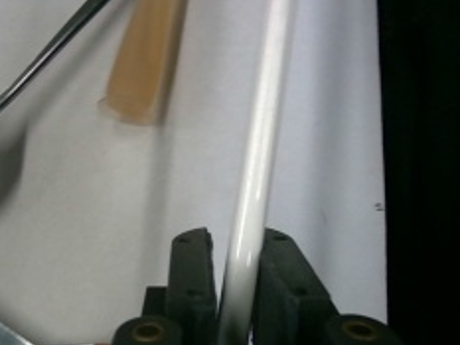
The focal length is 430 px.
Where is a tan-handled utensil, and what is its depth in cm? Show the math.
Pixel: (145, 60)
Edge pixels: (119, 49), (175, 64)
Size in pixels = √((175 − 119)² + (64 − 49)²) = 58 px
Actual size ≈ 2.4 cm
Distance from the camera = focal length × actual size ÷ size in pixels = 430 × 2.4 ÷ 58 = 17.8 cm
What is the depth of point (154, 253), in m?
0.16
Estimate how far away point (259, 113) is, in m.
0.09
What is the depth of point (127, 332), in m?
0.07
